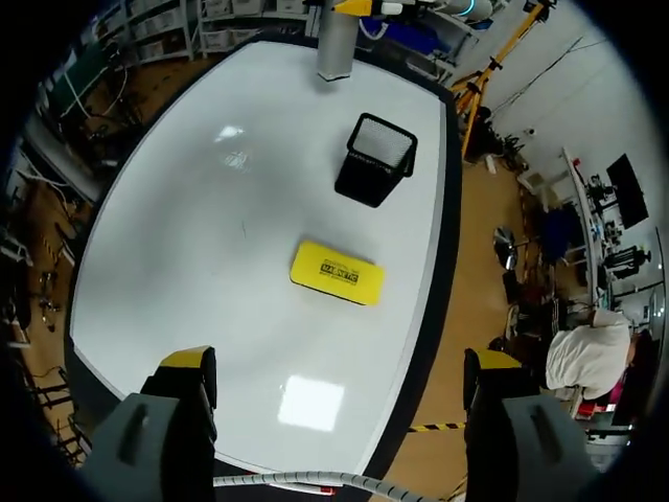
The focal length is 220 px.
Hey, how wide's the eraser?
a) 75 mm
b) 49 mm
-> b) 49 mm
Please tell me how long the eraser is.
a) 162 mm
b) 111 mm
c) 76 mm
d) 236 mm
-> b) 111 mm
